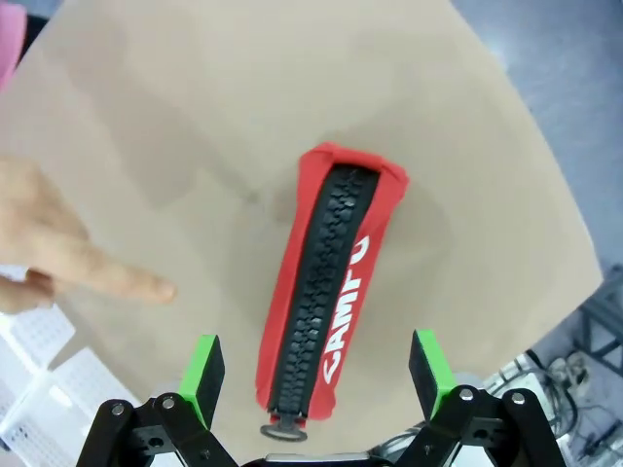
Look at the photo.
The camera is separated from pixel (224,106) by 26.7 cm.
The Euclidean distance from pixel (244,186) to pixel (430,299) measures 18.8 cm.
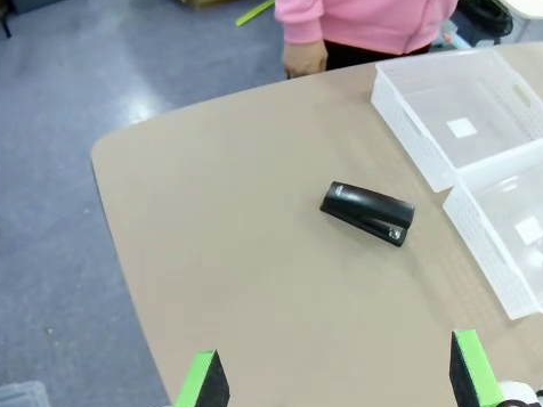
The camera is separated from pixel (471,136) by 64.7 cm.
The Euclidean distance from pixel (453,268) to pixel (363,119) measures 27.1 cm.
